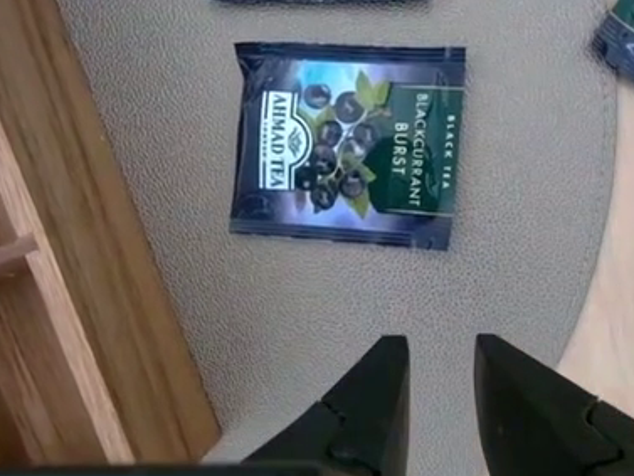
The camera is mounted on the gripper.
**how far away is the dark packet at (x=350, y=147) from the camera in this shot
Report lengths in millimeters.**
180 millimeters

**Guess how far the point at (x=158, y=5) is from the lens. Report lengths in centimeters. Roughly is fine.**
20 centimeters

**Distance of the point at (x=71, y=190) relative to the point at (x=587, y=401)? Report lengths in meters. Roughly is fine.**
0.16 meters

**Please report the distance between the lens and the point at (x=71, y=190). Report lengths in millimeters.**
176 millimeters

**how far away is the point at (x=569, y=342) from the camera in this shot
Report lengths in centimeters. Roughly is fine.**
17 centimeters

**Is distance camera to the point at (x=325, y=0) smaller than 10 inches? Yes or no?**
yes

